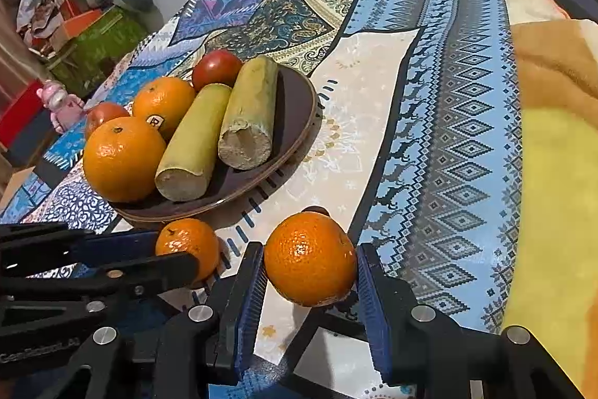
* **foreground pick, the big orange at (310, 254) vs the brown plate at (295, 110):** the big orange
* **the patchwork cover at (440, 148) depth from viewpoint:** 17.5 cm
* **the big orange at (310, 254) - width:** 3.1 cm
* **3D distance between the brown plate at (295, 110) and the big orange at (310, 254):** 15.7 cm
